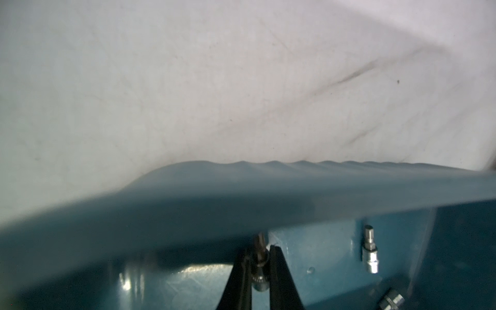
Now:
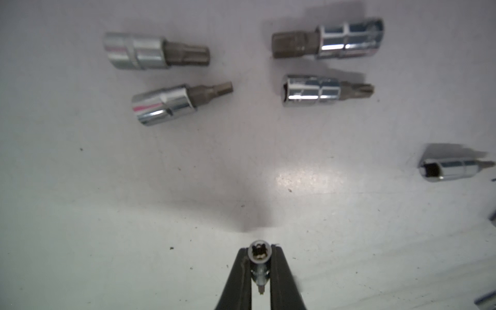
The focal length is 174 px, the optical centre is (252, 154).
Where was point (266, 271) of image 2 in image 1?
moved
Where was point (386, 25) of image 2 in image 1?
out of view
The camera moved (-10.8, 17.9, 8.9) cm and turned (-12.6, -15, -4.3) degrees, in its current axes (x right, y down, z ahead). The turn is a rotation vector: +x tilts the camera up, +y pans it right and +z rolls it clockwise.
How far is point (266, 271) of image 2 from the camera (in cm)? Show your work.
Same point in image 1: it moved, so can't triangulate
Depth by eye ~ 8.5 cm
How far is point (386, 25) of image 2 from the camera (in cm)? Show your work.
Same point in image 1: out of view, so can't triangulate
Depth by eye ~ 6.4 cm
